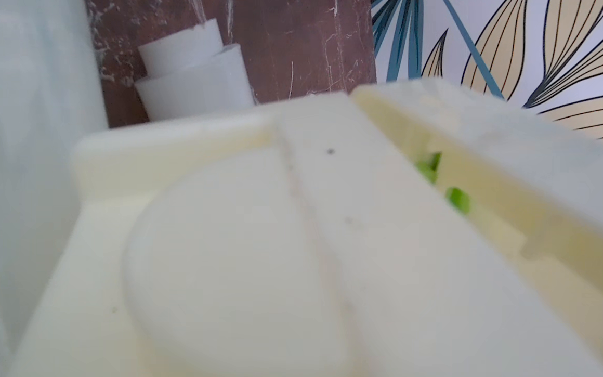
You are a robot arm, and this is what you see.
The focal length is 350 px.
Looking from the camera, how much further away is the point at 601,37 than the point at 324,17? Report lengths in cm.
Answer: 10.0 centimetres
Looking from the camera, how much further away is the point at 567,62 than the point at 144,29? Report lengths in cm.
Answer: 31.3 centimetres
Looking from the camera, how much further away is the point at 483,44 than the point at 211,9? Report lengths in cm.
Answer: 29.2 centimetres
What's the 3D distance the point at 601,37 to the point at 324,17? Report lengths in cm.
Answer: 32.2 centimetres
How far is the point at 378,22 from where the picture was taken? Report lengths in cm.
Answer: 56.0 centimetres
